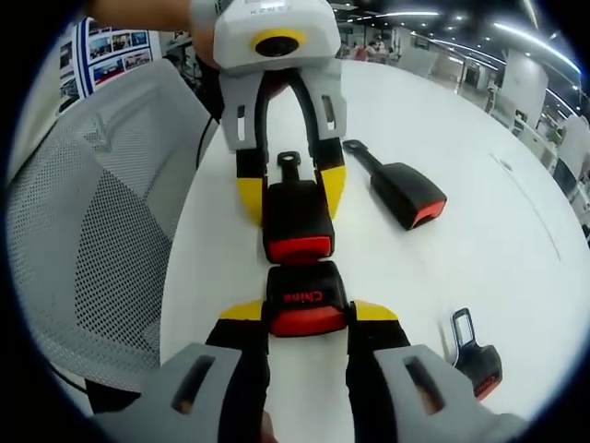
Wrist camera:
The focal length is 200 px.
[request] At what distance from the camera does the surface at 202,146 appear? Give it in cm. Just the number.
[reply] 28.5
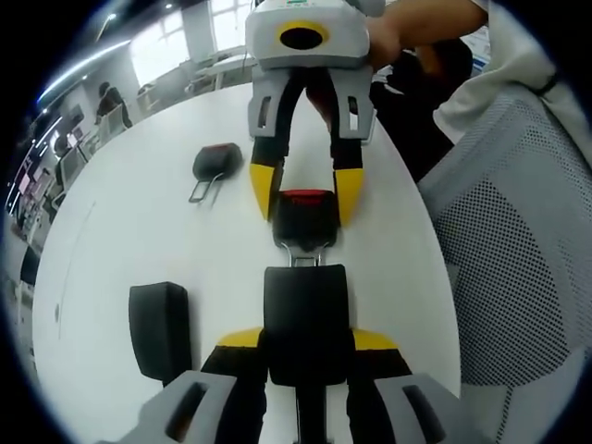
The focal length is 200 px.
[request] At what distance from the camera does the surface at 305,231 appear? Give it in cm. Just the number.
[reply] 14.0
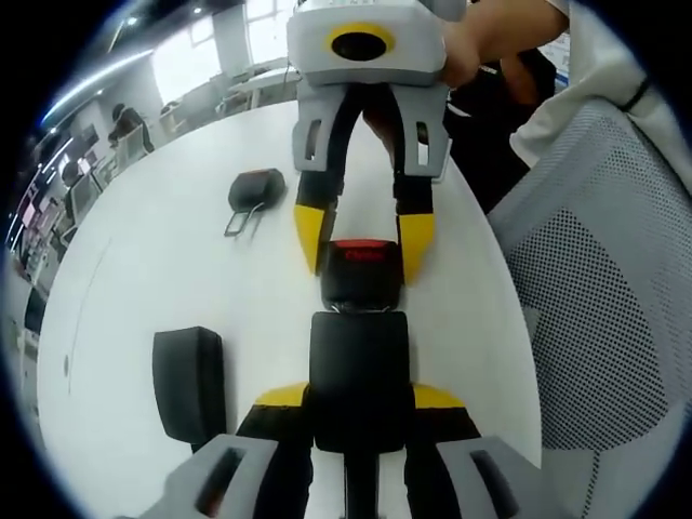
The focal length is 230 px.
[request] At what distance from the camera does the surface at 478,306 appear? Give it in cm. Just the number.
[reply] 15.2
